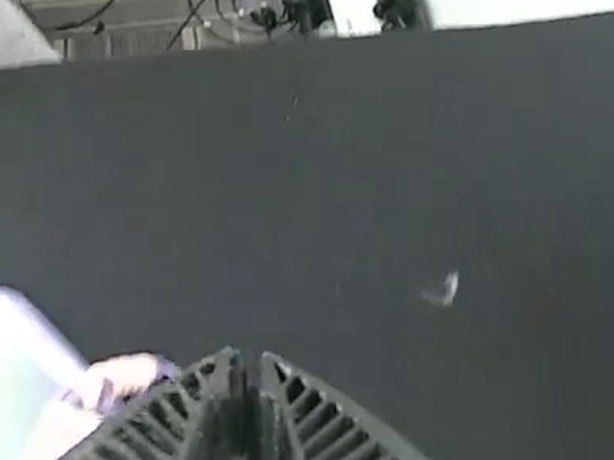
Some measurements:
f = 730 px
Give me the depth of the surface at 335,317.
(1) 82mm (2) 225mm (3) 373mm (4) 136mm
(3) 373mm
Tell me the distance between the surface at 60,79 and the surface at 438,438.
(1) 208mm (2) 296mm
(2) 296mm
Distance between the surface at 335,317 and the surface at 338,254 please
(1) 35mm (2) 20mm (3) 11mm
(1) 35mm
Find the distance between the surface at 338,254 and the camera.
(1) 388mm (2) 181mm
(1) 388mm
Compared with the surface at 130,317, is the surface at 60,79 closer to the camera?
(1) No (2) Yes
(1) No
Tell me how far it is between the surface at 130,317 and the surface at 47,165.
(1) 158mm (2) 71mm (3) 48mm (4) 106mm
(4) 106mm
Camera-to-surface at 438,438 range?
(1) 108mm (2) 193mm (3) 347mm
(3) 347mm
